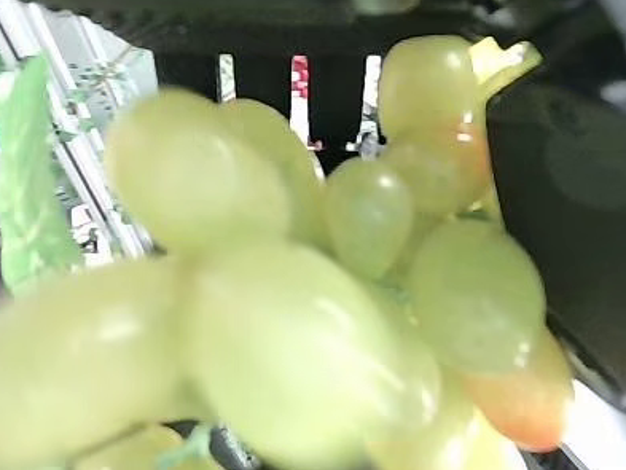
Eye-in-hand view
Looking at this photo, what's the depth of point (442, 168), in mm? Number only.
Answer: 79
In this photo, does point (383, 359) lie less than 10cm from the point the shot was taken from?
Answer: yes
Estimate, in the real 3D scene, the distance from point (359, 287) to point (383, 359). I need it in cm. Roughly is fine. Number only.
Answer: 1
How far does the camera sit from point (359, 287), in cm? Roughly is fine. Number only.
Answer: 7
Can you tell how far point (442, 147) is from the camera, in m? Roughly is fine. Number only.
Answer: 0.08
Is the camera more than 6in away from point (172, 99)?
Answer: no
